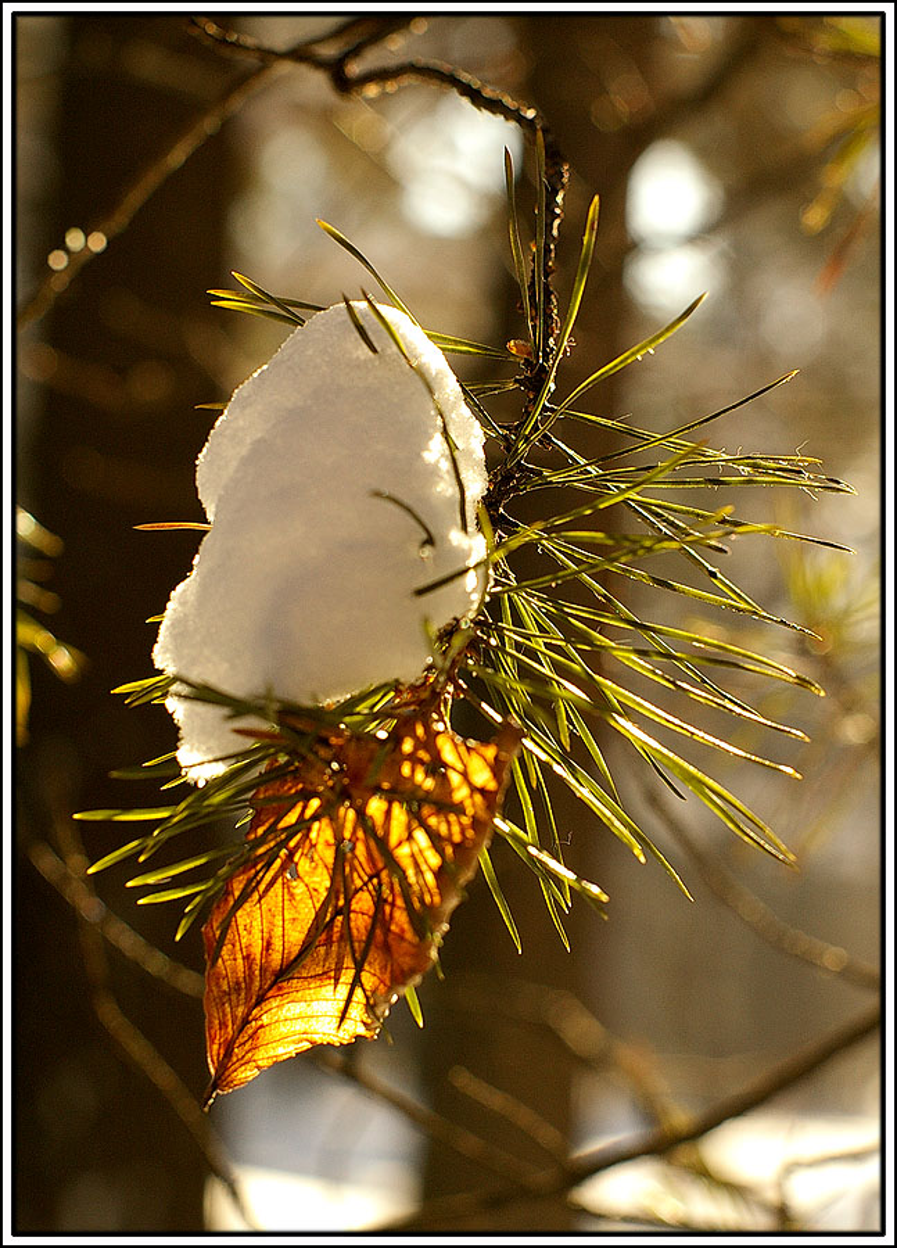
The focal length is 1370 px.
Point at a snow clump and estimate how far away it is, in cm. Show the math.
Position in the image: (327, 527)
Endpoints: (207, 777), (415, 327)
Size in pixels = sqrt((415 - 207)^2 + (777 - 327)^2) = 496 px
Physical size ≈ 7.4 cm
Distance from the camera = focal length * physical size / size in pixels = 1370 * 7.4 / 496 = 20.4 cm
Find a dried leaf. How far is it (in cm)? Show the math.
Position in the image: (345, 890)
Endpoints: (210, 1098), (454, 735)
Size in pixels = sqrt((454 - 210)^2 + (1098 - 735)^2) = 437 px
Physical size ≈ 6.6 cm
Distance from the camera = focal length * physical size / size in pixels = 1370 * 6.6 / 437 = 20.7 cm
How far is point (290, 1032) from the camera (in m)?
0.209
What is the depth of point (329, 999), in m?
0.209
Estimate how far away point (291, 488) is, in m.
0.205
